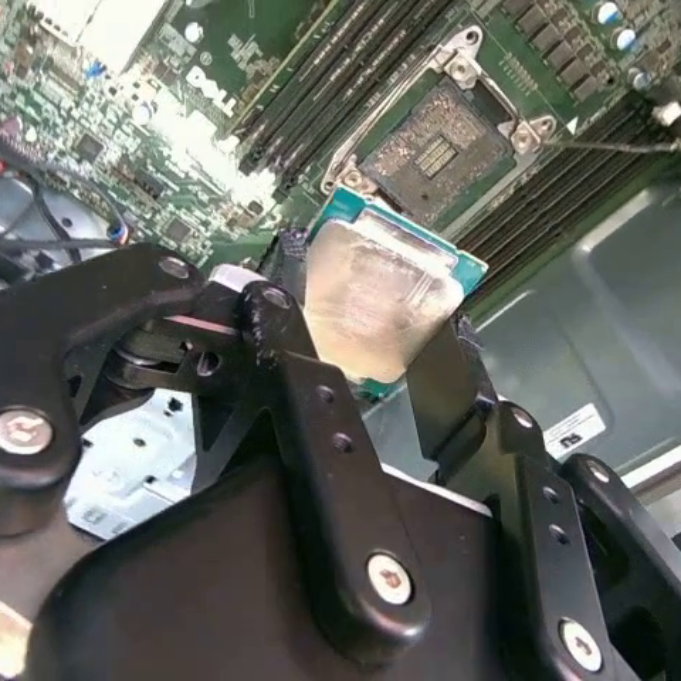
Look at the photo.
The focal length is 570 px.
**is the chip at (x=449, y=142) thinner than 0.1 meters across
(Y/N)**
Y

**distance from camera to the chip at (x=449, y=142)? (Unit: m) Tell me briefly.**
Somewhere near 0.271 meters.

